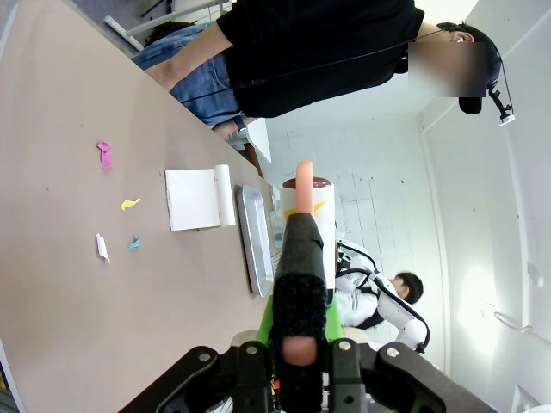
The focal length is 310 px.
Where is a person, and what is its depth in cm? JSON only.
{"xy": [301, 52], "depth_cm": 67.4}
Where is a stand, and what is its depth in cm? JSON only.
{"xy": [194, 200], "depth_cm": 51.5}
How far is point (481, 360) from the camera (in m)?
2.569
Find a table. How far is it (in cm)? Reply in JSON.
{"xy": [52, 301], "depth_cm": 22.6}
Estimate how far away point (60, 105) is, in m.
0.262
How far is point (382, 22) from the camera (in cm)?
61.5
